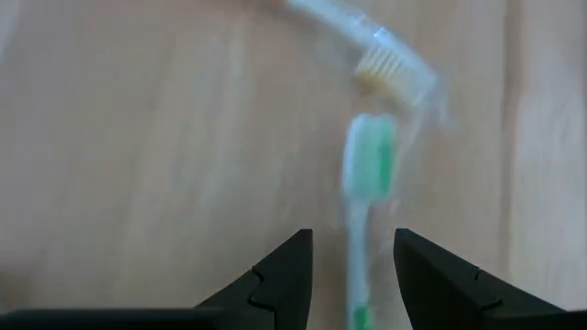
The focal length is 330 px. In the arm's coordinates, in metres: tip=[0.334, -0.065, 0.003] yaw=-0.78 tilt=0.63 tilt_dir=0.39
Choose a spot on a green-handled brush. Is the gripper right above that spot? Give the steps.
Green-handled brush: pixel (367, 166)
Going straight down, the gripper lands at: (344, 240)
Offset right in the image ≈ 0.009 m
Offset up in the image ≈ 0.028 m
Image right, in the arm's axes = (cos(yaw), sin(yaw)) = (cos(-0.78), sin(-0.78)) = (0.711, -0.703)
Image up, in the arm's axes = (-sin(yaw), cos(yaw)) = (0.703, 0.711)
Move = offset right * image right + offset up * image up = 0.009 * (0.711, -0.703) + 0.028 * (0.703, 0.711) = (0.026, 0.014) m
Target = tip + move = (0.334, -0.065) + (0.026, 0.014) = (0.360, -0.051) m
Distance to move = sqrt(0.026^2 + 0.014^2) = 0.030 m
Lined up (within 0.02 m)? 0.030 >= 0.02, so no
